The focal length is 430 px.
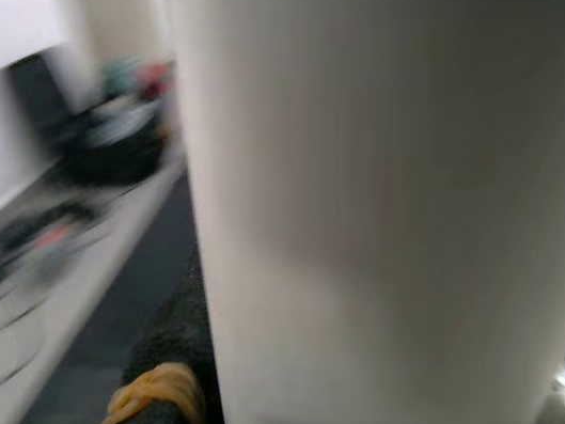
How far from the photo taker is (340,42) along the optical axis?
4.1 cm

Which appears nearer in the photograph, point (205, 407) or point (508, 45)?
point (508, 45)

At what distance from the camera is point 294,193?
0.047 meters

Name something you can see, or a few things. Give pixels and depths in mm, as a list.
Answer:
- leg (376,187): 45 mm

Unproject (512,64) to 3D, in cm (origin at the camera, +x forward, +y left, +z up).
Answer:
(3.9, -2.1, 1.4)

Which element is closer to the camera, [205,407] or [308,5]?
[308,5]

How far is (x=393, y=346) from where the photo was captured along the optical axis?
0.053 meters

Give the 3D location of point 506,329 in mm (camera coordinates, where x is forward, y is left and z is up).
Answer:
(54, -29, -15)

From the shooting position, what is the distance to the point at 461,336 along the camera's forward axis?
5.3 cm

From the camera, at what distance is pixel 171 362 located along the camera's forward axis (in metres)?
0.065

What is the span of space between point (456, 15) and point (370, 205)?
0.020 m

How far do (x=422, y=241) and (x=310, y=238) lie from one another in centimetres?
1.2

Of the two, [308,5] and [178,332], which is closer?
[308,5]

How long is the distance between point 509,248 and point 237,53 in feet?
0.122

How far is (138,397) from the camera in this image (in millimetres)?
63

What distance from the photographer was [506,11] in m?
0.038

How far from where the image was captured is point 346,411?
0.060 m
